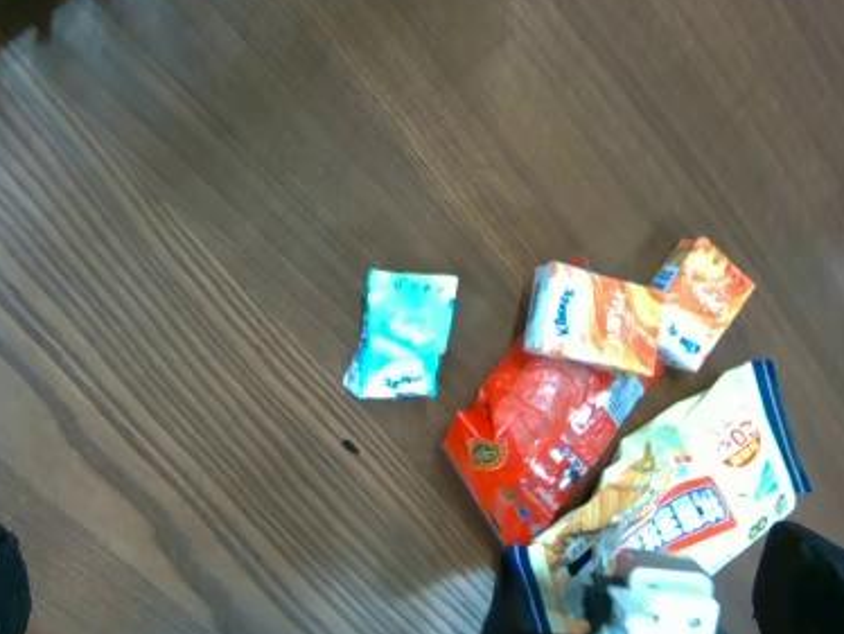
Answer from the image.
If you ran np.fliplr on the photo, which side would the orange carton at (702, 287) appear on, left or right?

Left.

If you ran np.fliplr on the photo, which side would the orange carton at (702, 287) appear on, right or left?

Left.

